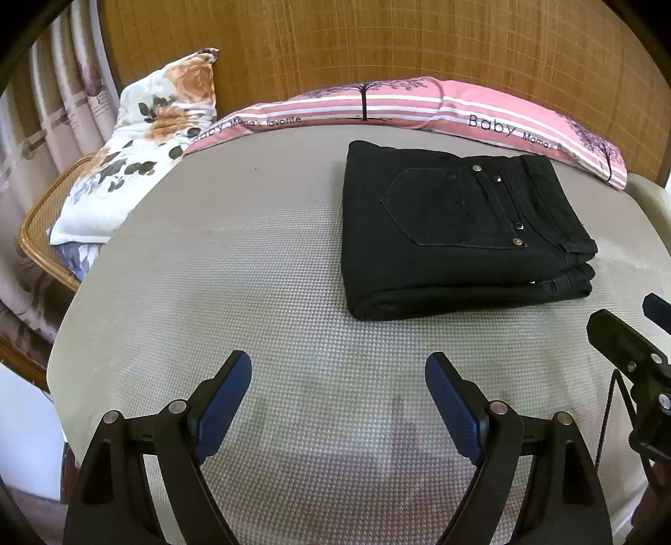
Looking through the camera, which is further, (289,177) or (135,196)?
(135,196)

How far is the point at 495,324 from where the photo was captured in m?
0.181

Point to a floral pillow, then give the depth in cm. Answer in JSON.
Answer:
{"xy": [139, 138], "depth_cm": 47.2}

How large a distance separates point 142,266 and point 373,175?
0.301 metres

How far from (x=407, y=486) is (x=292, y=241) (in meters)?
0.234

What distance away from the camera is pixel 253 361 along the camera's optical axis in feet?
0.602

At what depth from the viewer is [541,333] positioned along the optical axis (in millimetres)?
168

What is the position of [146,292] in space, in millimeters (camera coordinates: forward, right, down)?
(235, -215, 11)

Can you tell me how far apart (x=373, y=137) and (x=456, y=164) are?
0.619ft

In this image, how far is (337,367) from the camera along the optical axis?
176 millimetres

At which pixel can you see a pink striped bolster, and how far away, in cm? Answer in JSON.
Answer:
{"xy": [482, 113], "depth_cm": 33.1}

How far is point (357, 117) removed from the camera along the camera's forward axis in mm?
402

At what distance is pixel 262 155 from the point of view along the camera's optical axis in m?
0.387

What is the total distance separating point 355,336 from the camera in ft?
0.620

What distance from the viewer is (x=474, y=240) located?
20.1 cm

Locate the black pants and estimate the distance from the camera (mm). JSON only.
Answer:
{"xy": [457, 231], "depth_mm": 211}

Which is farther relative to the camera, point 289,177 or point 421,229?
point 289,177

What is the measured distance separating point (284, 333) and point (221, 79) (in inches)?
28.58

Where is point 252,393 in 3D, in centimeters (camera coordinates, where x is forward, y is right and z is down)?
(16.8, -6.1, 8.0)

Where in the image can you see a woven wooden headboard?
[378, 42]

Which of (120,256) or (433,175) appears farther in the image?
(120,256)
